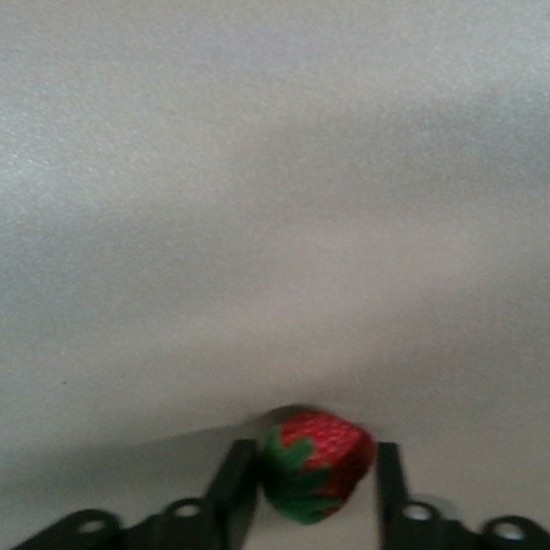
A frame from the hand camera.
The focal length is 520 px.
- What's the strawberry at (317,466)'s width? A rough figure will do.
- I'd put it at 3 centimeters.
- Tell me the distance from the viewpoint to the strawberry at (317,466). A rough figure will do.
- The depth is 15 centimeters.
